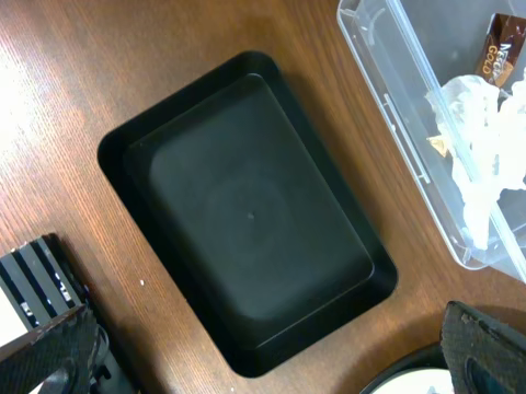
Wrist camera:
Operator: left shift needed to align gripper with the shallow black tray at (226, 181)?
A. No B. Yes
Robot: B
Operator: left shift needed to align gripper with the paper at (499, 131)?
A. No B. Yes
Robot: A
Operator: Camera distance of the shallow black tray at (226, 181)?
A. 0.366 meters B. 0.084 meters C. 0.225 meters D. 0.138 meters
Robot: A
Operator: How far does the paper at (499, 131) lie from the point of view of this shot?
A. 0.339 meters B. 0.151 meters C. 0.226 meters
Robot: A
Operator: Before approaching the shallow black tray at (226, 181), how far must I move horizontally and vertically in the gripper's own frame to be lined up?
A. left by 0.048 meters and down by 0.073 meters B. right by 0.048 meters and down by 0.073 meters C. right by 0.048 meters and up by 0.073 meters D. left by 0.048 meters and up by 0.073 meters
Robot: A
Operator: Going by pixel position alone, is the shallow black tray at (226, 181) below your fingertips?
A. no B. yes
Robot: A
